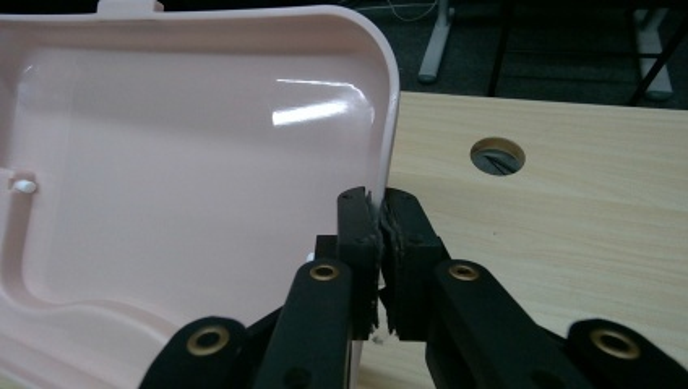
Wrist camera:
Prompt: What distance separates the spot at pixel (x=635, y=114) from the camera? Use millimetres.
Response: Approx. 340 millimetres

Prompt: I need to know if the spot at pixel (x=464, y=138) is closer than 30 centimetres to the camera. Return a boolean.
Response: False

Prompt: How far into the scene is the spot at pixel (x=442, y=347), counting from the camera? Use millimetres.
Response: Approx. 70 millimetres

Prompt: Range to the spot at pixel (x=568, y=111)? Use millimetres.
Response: Approx. 355 millimetres

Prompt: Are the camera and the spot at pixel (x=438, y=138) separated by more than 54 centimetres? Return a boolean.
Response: False

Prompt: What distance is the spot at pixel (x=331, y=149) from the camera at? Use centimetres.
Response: Approx. 15 centimetres

